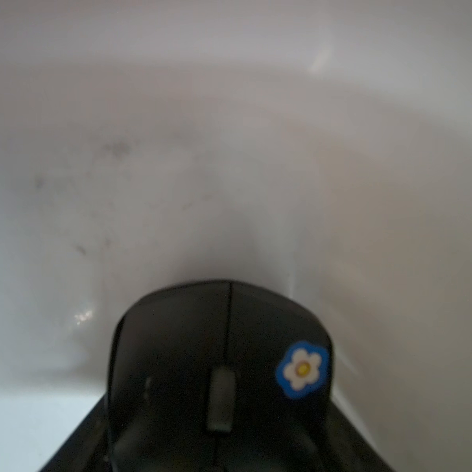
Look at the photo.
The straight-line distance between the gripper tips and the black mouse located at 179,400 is 35 mm.
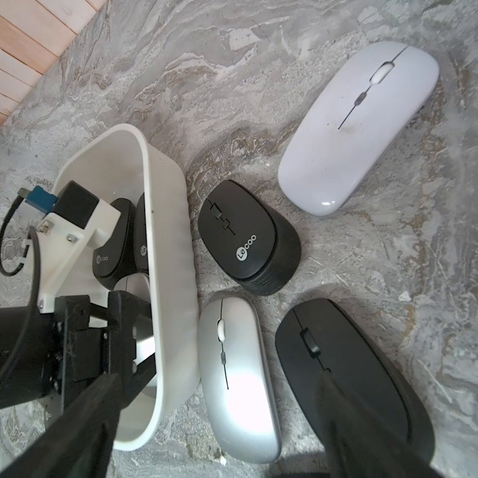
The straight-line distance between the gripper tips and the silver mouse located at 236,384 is 112 mm.
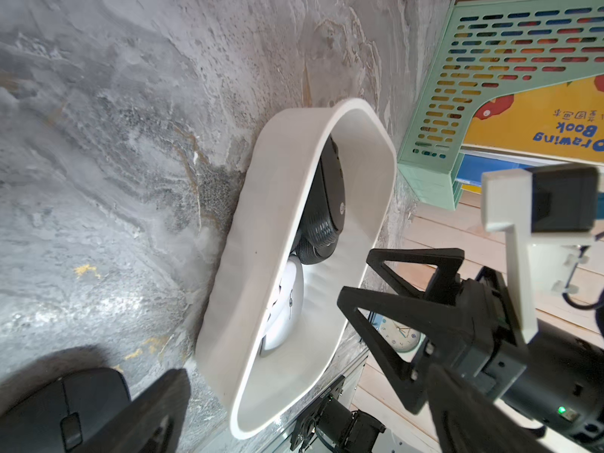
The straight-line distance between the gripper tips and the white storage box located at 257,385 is 163 mm.
